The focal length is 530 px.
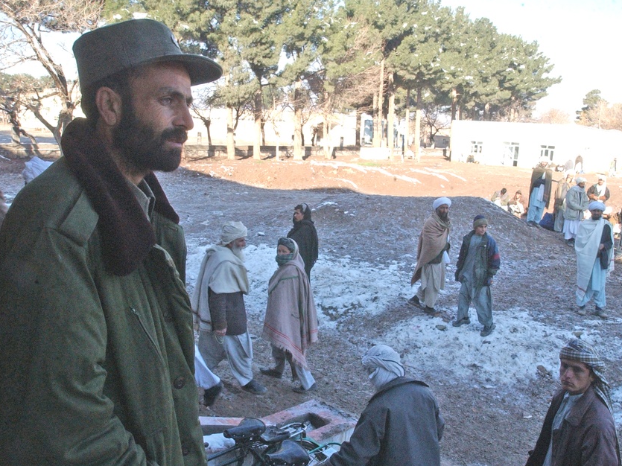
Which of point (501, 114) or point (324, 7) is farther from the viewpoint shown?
point (501, 114)

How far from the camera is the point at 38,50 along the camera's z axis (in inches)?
878

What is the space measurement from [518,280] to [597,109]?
68233 mm

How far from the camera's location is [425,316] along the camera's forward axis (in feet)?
27.2

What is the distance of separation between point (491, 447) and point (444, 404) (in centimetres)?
94

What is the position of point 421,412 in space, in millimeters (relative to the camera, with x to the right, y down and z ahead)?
(653, 1058, 3126)

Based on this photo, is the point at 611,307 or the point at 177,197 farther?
the point at 177,197

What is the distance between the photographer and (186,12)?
26.2m

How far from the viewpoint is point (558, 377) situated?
6711 millimetres

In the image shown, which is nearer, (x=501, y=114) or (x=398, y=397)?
(x=398, y=397)

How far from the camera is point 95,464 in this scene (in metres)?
1.03

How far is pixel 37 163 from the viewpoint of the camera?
455cm

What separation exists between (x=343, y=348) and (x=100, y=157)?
6.84 meters

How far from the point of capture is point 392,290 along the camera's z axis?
9231 mm

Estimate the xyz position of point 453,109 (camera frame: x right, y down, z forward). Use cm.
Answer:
(1285, -1113, 4783)

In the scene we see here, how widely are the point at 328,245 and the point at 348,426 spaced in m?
7.43

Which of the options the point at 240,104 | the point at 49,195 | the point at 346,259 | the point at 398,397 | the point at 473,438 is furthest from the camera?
the point at 240,104

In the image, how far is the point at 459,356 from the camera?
287 inches

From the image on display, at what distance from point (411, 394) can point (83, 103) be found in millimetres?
2499

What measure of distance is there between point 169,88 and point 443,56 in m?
39.3

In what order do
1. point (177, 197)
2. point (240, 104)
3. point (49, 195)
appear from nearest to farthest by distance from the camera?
point (49, 195), point (177, 197), point (240, 104)

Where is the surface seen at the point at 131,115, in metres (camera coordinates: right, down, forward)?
(-0.43, -0.28, 1.29)

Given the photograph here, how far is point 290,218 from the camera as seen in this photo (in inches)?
534
